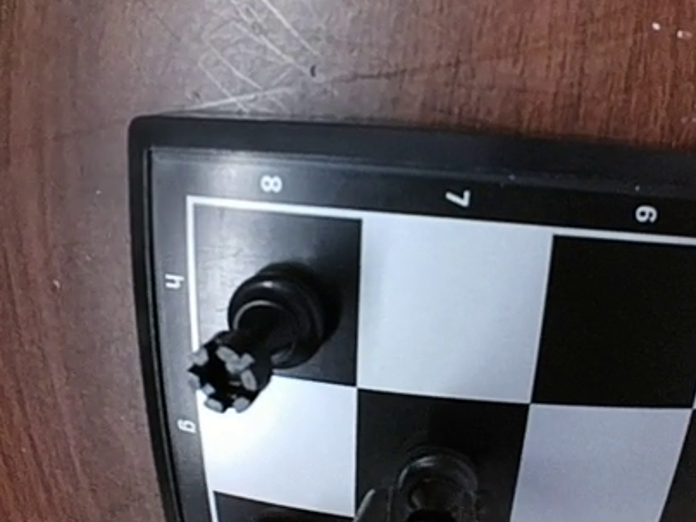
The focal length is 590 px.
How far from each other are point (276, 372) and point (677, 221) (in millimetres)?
76

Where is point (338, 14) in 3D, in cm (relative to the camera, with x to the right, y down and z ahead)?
(-0.3, -4.6, 10.4)

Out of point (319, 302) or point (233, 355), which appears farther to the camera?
point (319, 302)

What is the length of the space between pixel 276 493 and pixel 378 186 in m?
0.07

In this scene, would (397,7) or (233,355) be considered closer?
(233,355)

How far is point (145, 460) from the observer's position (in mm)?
145

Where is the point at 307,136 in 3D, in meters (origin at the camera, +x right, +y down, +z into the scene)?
(-0.007, -0.020, 0.096)

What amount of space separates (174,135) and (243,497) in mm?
76

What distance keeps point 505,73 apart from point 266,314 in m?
0.06

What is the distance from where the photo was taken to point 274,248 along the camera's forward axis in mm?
102

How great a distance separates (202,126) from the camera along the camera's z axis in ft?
0.33

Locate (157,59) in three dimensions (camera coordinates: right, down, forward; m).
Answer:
(-0.041, -0.041, 0.115)

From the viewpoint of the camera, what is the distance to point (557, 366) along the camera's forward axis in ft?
0.32

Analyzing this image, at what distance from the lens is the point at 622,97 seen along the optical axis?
0.317 feet

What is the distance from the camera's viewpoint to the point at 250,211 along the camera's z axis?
0.10m

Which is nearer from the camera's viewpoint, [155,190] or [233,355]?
[233,355]

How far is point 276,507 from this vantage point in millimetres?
118

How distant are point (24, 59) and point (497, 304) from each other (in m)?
0.12

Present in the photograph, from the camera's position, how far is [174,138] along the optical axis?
0.10 meters

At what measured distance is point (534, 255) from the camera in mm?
92

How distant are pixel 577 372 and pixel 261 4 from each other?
92 millimetres
